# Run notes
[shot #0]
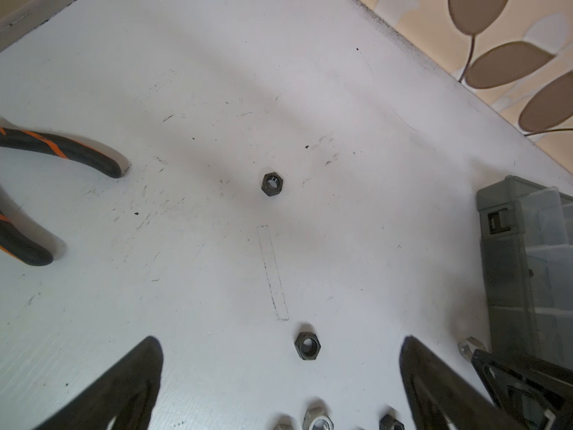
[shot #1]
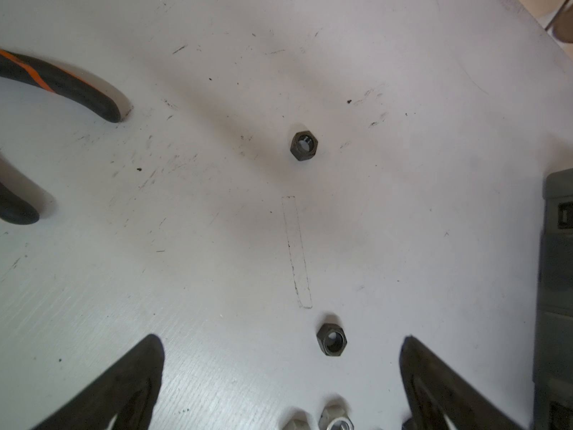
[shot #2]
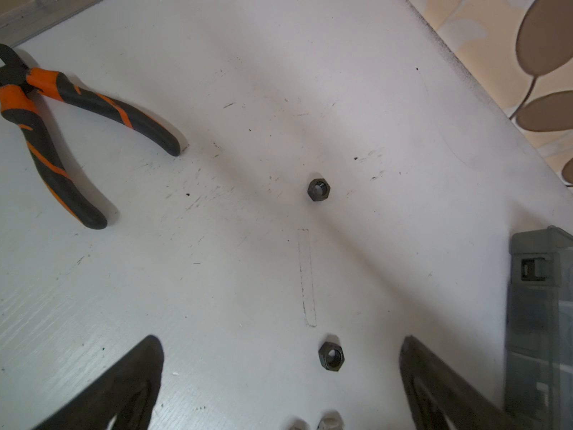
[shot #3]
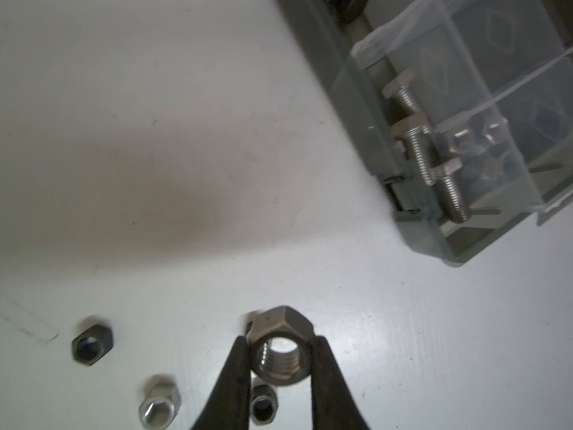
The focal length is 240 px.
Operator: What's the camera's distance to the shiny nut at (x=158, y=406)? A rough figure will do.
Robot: Seen from the camera, the shiny nut at (x=158, y=406) lies at a depth of 17 cm.
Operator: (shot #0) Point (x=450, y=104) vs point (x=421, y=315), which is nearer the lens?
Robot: Measured from the camera, the closer of point (x=450, y=104) and point (x=421, y=315) is point (x=421, y=315).
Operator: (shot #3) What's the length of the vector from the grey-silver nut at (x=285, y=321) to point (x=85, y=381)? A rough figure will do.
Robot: The estimated distance from point (x=85, y=381) to the grey-silver nut at (x=285, y=321) is 18 cm.
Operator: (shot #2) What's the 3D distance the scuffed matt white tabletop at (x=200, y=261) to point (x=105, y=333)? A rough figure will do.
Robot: Measured point to point, the scuffed matt white tabletop at (x=200, y=261) and point (x=105, y=333) are 8 cm apart.
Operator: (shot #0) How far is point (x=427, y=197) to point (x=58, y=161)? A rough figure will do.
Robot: The vector from point (x=427, y=197) to point (x=58, y=161) has a length of 41 cm.
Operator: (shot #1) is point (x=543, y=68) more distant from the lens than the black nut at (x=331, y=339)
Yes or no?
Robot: Yes
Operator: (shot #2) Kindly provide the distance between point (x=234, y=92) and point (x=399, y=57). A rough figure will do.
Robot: The direct distance between point (x=234, y=92) and point (x=399, y=57) works out to 25 cm.
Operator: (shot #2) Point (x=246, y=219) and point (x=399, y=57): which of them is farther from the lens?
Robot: Of the pair point (x=246, y=219) and point (x=399, y=57), the one farther out is point (x=399, y=57).
